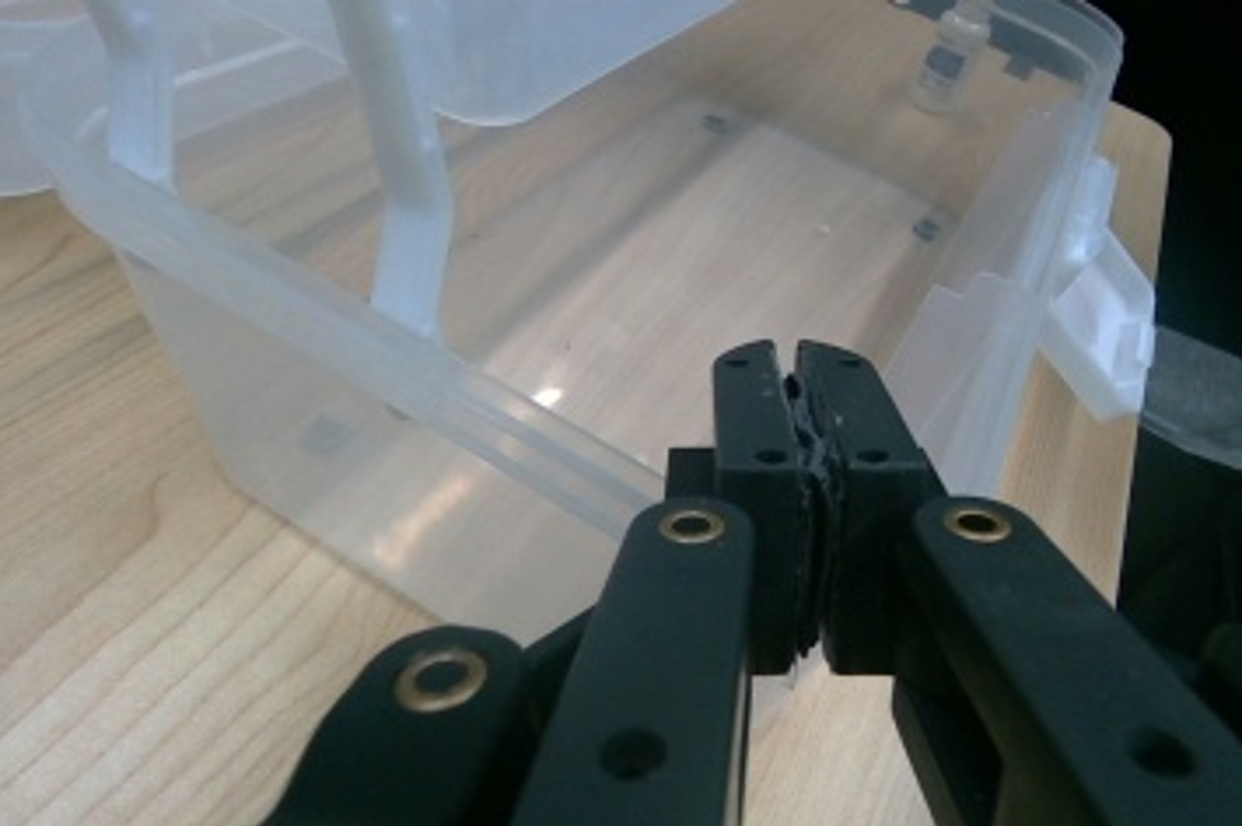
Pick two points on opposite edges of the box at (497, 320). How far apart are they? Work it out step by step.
Actual size ≈ 19.3 cm
Opposite edges: (152, 320), (1037, 320)
Apparent size = 1037 - 152 = 885 px
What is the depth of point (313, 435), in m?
0.16
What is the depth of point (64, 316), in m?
0.22
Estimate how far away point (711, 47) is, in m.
0.45
